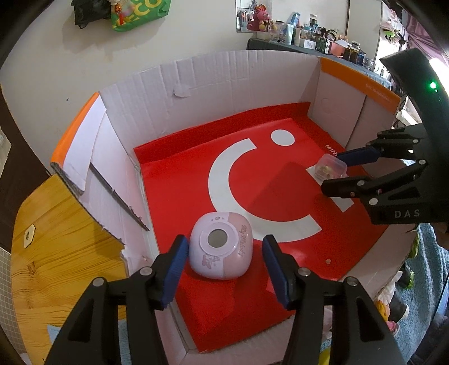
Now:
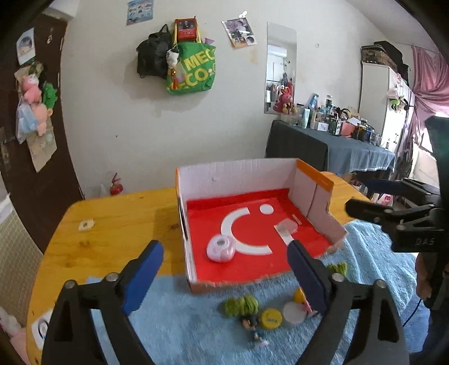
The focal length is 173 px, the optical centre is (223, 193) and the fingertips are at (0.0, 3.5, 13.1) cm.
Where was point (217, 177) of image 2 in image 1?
[184, 87]
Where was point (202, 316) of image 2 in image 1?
out of view
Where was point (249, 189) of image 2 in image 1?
[247, 105]
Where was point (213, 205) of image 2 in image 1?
[186, 143]
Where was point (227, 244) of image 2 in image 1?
[233, 239]
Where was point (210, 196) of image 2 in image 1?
[178, 129]
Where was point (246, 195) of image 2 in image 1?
[244, 117]
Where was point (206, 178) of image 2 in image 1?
[161, 96]
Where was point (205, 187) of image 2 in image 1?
[163, 112]
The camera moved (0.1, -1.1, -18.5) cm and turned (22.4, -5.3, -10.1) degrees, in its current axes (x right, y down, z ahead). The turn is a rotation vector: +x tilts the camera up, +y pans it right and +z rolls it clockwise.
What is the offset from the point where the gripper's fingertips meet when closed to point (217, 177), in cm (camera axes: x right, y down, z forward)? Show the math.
Match in image 1: (184, 87)
Lens distortion: too large to triangulate
Estimated depth ≈ 36.2 cm
Right of the camera = (x - centre x) · depth / focal length = (217 - 223) · 36.2 / 173 = -1.3 cm
Down from the camera = (y - centre y) · depth / focal length = (177 - 193) · 36.2 / 173 = -3.3 cm
Offset = (right, down, depth) - fingertips = (-1.3, -3.3, 36.2) - (0.0, 3.5, 13.1) = (-1.3, -6.8, 23.1) cm
Would the fingertips close on that exact spot? no
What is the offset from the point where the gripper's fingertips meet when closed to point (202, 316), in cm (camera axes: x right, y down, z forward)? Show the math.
Match in image 1: out of view, so can't triangulate
Estimated depth ≈ 19.7 cm
Right of the camera ≈ -2.9 cm
Down from the camera ≈ 17.4 cm
Offset = (right, down, depth) - fingertips = (-2.9, 17.4, 19.7) - (0.0, 3.5, 13.1) = (-2.9, 13.9, 6.6) cm
Would the fingertips close on that exact spot? no
